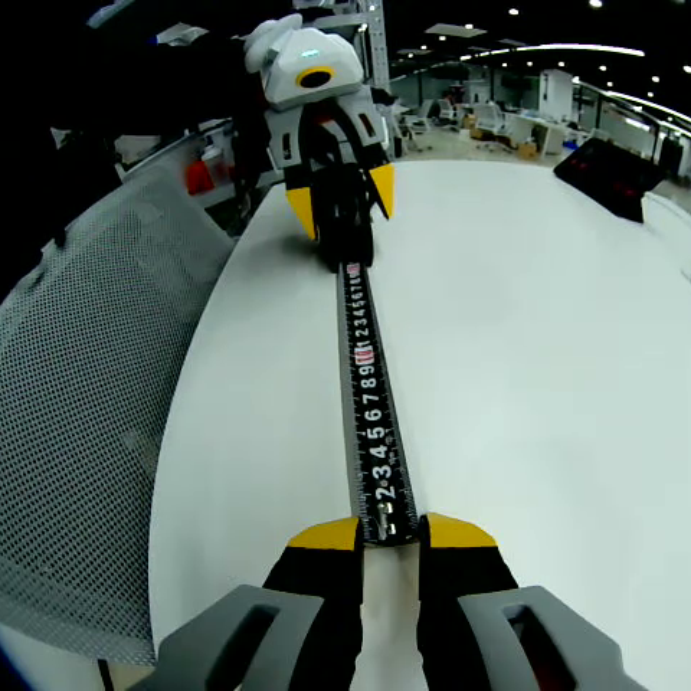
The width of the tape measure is 25 mm.
